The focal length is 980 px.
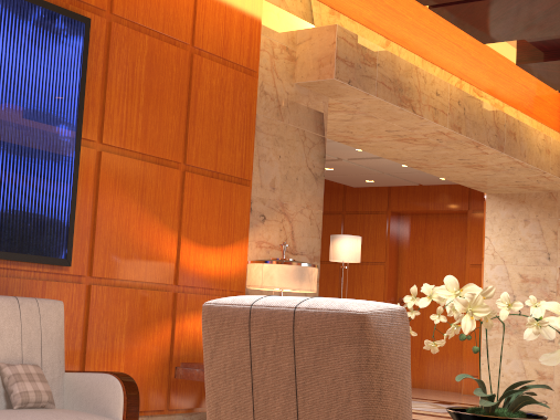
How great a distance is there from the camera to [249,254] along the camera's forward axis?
711 centimetres

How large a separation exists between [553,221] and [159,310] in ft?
25.4

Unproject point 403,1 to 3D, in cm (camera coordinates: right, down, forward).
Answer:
(113, -192, 918)

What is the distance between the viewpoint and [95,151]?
18.8 ft

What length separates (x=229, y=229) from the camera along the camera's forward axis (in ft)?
22.4

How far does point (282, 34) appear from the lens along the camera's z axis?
7507mm

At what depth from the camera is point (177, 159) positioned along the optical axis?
6.37 metres

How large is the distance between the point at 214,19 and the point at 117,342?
92.2 inches

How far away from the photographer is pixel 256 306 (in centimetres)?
201

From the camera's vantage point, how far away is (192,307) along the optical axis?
6.48 meters

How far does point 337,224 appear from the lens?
15956 millimetres

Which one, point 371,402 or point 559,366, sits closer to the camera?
point 371,402

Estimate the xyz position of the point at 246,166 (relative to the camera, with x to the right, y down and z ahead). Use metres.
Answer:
(-0.24, -0.31, 7.02)

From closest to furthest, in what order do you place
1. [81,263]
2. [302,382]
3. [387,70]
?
1. [302,382]
2. [81,263]
3. [387,70]

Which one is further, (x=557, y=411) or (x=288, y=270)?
(x=557, y=411)

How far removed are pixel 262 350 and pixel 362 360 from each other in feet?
0.96

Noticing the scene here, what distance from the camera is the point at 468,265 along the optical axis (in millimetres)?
14676

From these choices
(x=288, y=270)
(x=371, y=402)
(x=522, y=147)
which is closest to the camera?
(x=371, y=402)

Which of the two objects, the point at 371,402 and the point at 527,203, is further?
the point at 527,203

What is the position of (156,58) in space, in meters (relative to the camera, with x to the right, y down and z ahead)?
(-0.79, -0.97, 6.20)

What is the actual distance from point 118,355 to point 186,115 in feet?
5.47

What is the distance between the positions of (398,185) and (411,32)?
522 centimetres

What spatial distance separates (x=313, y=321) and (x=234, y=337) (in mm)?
263
